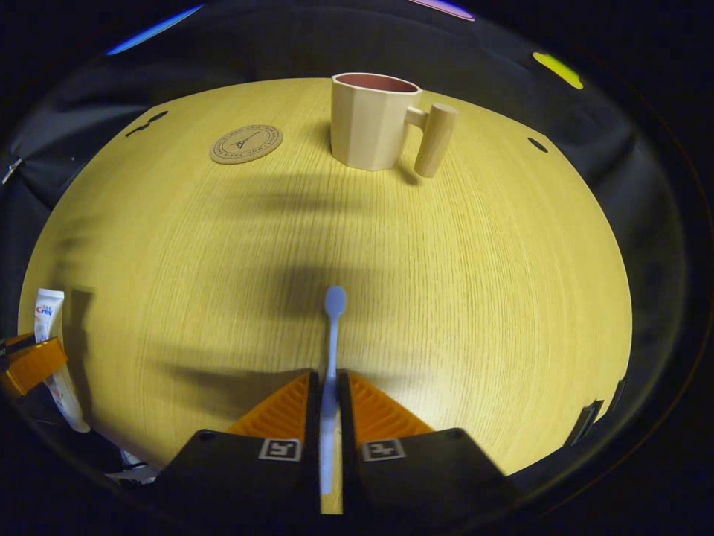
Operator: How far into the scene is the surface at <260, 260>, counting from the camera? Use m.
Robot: Around 0.168 meters.
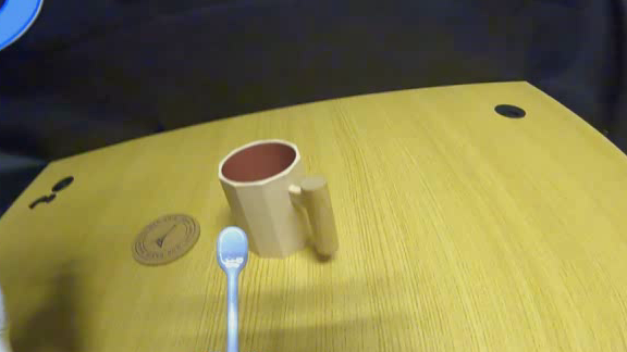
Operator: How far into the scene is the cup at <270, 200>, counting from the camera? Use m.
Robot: Around 0.291 meters.
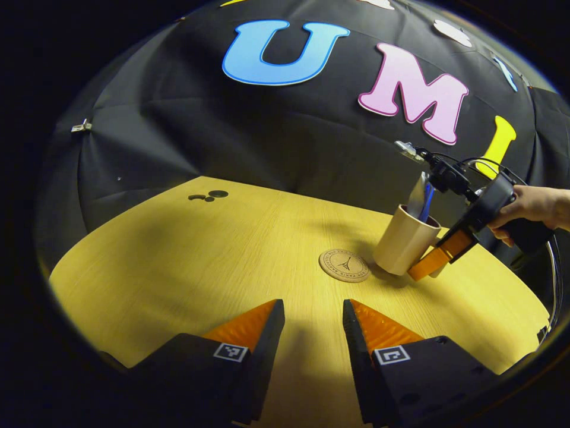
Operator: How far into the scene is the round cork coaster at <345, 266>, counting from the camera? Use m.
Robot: Around 0.289 meters.
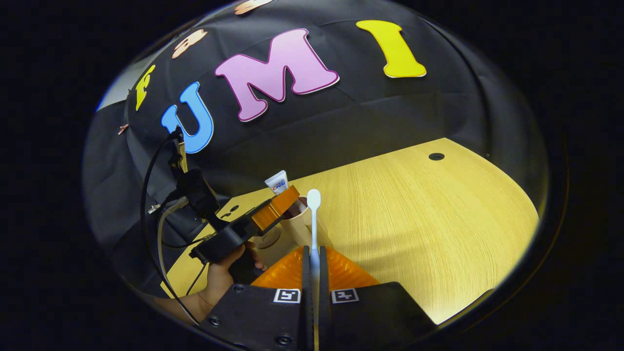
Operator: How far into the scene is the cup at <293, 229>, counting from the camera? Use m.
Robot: Around 0.259 meters.
